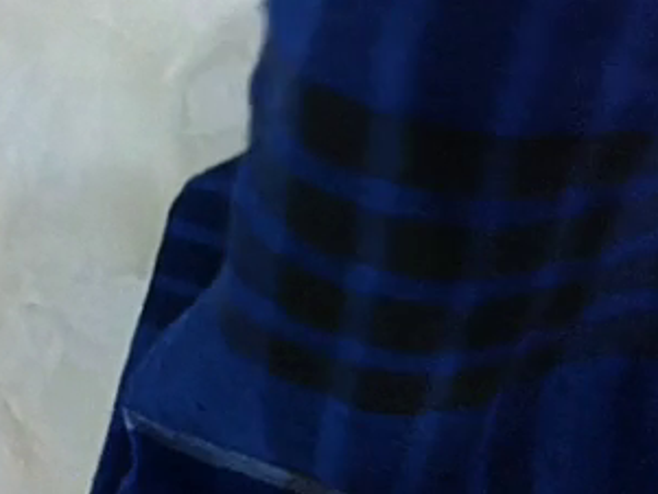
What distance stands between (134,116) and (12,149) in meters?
0.033

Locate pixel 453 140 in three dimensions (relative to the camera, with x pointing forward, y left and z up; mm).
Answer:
(110, -19, 16)

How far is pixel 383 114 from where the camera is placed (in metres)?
0.111

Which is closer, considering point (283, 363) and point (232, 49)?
point (283, 363)

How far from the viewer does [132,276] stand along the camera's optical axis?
5.88 inches

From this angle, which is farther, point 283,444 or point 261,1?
point 261,1

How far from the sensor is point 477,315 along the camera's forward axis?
0.344ft

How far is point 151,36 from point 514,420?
0.104 metres

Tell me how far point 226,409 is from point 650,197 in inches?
2.71

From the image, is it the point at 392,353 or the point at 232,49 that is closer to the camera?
the point at 392,353

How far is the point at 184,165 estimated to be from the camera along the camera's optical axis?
0.478 ft

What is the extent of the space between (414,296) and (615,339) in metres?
0.029

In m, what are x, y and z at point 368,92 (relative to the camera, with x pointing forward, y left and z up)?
(0.112, -0.006, 0.023)

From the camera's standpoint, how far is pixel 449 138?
0.362 feet

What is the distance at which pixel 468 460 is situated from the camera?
0.101m

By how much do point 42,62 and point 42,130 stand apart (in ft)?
0.051

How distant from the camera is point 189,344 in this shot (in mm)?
109

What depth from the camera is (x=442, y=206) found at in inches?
4.26

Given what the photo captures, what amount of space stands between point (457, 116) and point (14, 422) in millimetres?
119

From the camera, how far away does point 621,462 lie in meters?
0.091

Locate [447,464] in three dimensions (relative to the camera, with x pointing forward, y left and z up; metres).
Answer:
(0.101, -0.017, -0.031)
